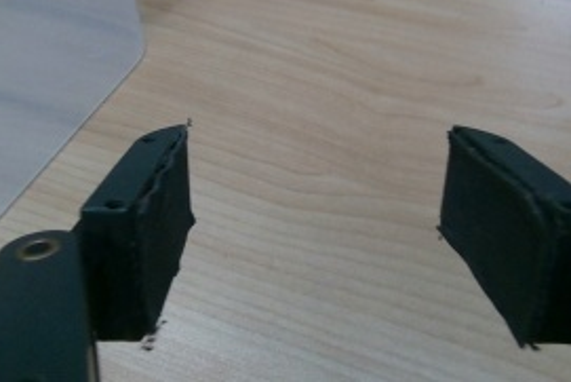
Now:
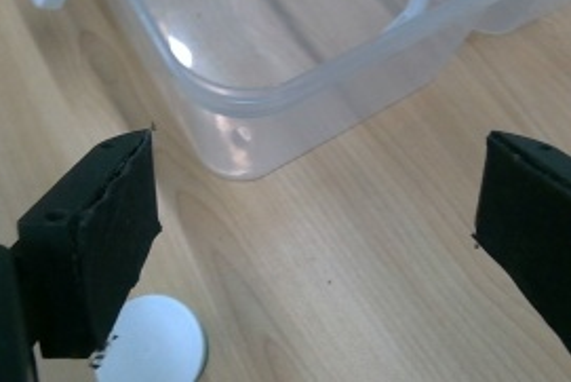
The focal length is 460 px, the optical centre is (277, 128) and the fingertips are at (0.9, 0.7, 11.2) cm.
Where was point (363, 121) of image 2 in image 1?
[82, 126]
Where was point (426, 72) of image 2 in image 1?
[131, 51]
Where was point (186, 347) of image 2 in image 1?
out of view
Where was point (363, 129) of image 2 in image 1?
[86, 133]
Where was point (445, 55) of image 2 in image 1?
[142, 30]
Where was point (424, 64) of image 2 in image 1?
[119, 45]
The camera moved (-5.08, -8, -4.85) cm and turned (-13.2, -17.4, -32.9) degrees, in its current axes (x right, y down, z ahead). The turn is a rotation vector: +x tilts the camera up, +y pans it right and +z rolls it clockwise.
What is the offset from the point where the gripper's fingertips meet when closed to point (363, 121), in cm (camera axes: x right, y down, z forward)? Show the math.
In image 1: (82, 126)
Lens distortion: small
Without the rotation = (82, 126) rotated by (13.2, 17.4, 32.9) degrees = (281, -39)
Shift in y = -39 − 121 = -160 px
Pixels from centre = -39 − 128 = -167 px
Depth = (focal length × move down − pixels from centre × move ahead) ÷ shift = (460 × (-8) − (-167) × (-4.85)) ÷ (-160) = (-3680 − 809.95) ÷ (-160) = -4489.95 ÷ (-160) = 28.1 cm
Right of the camera = (x − centre x) × depth ÷ focal length = (363 − 277) × 28.1 ÷ 460 = 5.3 cm
Down from the camera = (y − centre y) × depth ÷ focal length = (121 − 128) × 28.1 ÷ 460 = -0.4 cm
Offset = (right, down, depth) − fingertips = (5.3, -0.4, 28.1) − (0.9, 0.7, 11.2) = (4.4, -1.1, 16.9) cm
If I closed now, would that point be between the fingertips? no
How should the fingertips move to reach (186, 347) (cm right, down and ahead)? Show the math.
In image 1: out of view, so can't triangulate
Estimated depth ≈ 17.1 cm
Right of the camera = (x − centre x) × depth ÷ focal length = (186 − 277) × 17.1 ÷ 460 = -3.4 cm
Down from the camera = (y − centre y) × depth ÷ focal length = (347 − 128) × 17.1 ÷ 460 = 8.1 cm
Offset = (right, down, depth) − fingertips = (-3.4, 8.1, 17.1) − (0.9, 0.7, 11.2) = (-4.3, 7.4, 5.9) cm
If I closed now, would that point be between the fingertips? no
